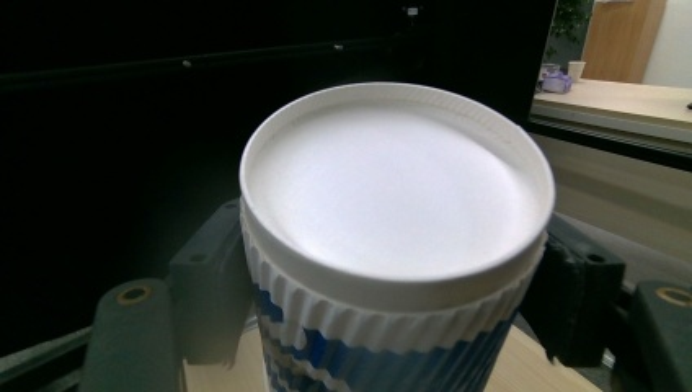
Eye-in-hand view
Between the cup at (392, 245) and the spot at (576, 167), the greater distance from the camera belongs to the spot at (576, 167).
